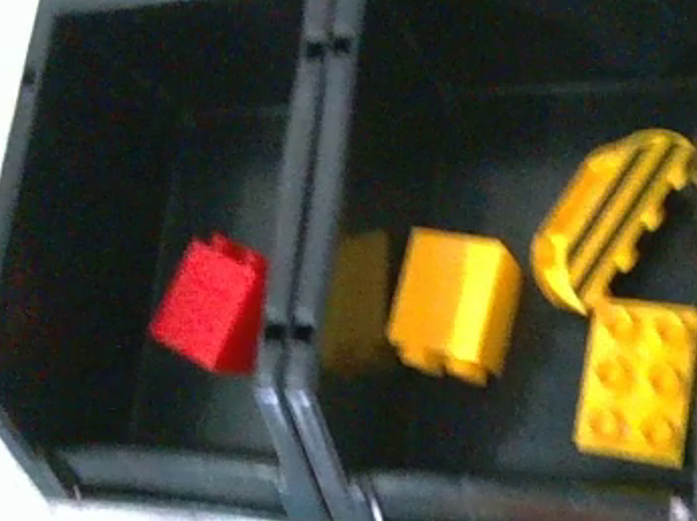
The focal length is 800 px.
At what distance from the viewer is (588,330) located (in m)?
0.27

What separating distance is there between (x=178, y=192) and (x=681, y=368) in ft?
0.72

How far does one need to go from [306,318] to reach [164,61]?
0.488ft

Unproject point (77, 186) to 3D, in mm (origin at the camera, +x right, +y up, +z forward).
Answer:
(-97, 26, 306)

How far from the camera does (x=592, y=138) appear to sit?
11.21 inches

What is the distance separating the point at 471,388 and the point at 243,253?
3.85 inches

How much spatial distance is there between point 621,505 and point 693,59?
154 mm

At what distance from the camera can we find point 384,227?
0.26 metres

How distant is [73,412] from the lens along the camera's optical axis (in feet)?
0.98

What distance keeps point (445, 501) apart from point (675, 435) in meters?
0.07

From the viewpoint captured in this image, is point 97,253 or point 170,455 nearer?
point 170,455

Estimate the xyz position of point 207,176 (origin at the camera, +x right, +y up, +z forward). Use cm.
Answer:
(-5.9, 3.5, 35.0)

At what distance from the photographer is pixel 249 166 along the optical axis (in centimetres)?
34.4

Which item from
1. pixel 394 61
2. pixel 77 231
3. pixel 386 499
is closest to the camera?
pixel 386 499

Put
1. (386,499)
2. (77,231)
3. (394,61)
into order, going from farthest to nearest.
(77,231), (394,61), (386,499)

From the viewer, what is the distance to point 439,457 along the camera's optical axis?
0.27 meters

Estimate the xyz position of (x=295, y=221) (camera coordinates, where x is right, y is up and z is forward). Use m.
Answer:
(-0.015, 0.011, 0.234)

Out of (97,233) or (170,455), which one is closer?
(170,455)

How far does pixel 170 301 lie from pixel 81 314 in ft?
0.11

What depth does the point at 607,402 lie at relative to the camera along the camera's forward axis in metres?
0.24

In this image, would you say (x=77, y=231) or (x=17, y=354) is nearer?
(x=17, y=354)

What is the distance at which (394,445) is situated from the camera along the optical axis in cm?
26.9

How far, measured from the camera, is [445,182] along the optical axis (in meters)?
0.30
